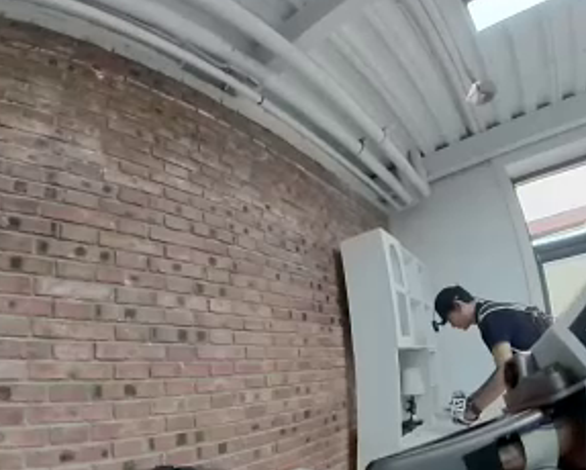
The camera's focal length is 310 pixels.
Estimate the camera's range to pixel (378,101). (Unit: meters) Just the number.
2.38
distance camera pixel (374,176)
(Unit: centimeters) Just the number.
264
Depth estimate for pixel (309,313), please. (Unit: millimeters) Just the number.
1563
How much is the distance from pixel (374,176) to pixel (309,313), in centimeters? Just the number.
148
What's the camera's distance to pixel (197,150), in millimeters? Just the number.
1316
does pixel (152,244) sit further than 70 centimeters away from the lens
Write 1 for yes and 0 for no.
1
